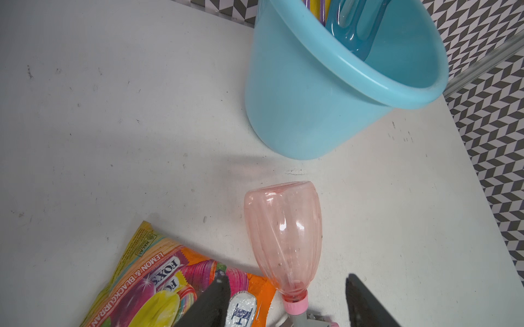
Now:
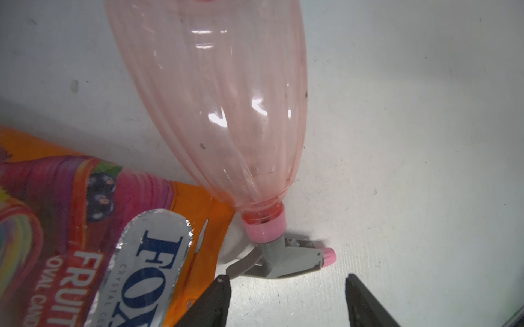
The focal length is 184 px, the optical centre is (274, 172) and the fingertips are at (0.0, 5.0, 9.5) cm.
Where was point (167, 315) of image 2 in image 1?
out of view
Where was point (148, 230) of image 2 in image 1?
[238, 303]
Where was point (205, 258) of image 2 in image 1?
[260, 324]
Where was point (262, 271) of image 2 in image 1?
out of view
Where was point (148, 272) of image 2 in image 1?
out of view
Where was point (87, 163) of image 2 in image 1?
[213, 264]
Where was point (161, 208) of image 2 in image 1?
[244, 290]
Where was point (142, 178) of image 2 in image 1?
[235, 272]
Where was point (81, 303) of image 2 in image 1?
out of view
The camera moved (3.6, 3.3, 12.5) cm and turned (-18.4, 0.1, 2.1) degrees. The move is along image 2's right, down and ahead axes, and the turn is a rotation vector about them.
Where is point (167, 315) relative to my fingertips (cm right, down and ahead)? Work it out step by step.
In image 1: out of view, so can't triangulate
Depth ≈ 11.5 cm
Right of the camera ≈ -6.8 cm
Down from the camera ≈ 8.4 cm
From the fingertips = (right, down, depth) − fingertips = (-6.8, 8.4, 11.5) − (0.0, 5.0, 9.5) = (-6.8, 3.4, 2.0) cm
Between the fingers? no
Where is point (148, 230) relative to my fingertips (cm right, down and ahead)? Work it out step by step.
In image 1: (238, 303)
Lens distortion: small
Without the rotation = (238, 303) rotated by (18.4, -0.1, -2.1) degrees = (246, 229)
Disparity in x = 246 − 148 = 98 px
Pixels from centre = 246 − 274 = -28 px
Depth = (focal length × move right − pixels from centre × move ahead) / disparity = (184 × 3.6 − (-28) × 12.5) / 98 = (662.4 − (-350)) / 98 = 1012.4 / 98 = 10.3 cm
Right of the camera ≈ -7.2 cm
Down from the camera ≈ 3.0 cm
From the fingertips = (right, down, depth) − fingertips = (-7.2, 3.0, 10.3) − (0.0, 5.0, 9.5) = (-7.2, -2.0, 0.8) cm
Between the fingers? no
